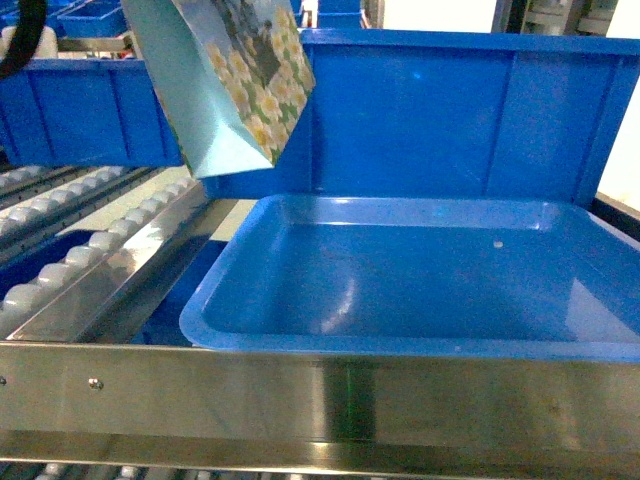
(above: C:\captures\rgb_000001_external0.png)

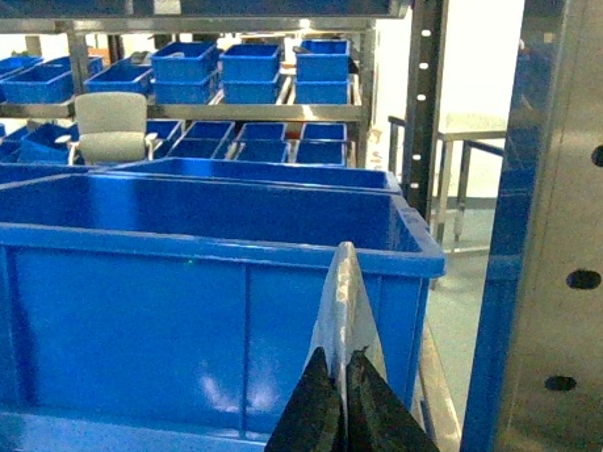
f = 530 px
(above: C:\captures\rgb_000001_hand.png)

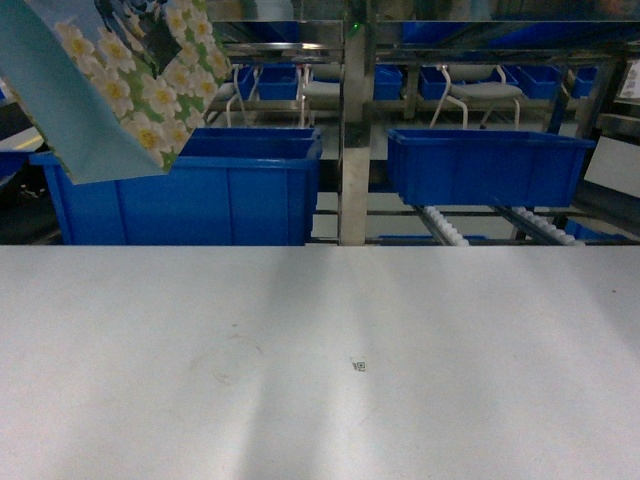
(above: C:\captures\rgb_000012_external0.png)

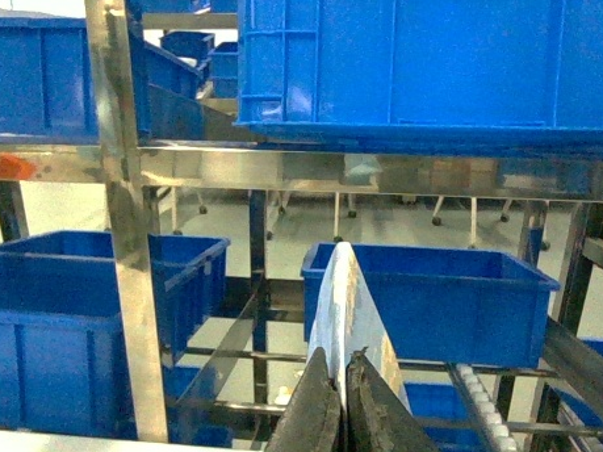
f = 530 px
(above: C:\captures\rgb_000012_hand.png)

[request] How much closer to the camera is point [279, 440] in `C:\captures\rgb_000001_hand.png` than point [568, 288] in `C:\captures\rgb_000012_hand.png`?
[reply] 1145 mm
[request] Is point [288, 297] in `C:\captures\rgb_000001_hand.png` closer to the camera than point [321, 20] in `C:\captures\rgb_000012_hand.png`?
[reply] yes
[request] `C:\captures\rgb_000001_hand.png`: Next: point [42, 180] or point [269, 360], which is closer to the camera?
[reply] point [269, 360]
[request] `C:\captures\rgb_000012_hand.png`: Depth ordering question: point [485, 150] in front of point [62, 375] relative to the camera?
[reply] yes
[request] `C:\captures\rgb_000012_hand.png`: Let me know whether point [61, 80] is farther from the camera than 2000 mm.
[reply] no
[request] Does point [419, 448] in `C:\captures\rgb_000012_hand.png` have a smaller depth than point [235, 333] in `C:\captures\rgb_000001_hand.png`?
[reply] yes
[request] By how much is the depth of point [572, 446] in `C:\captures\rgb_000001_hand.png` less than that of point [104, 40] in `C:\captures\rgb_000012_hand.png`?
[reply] 224 mm
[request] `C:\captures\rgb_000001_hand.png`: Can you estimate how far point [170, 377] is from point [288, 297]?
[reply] roughly 120 mm
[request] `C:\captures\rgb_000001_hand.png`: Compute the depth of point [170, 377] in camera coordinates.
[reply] roughly 416 mm
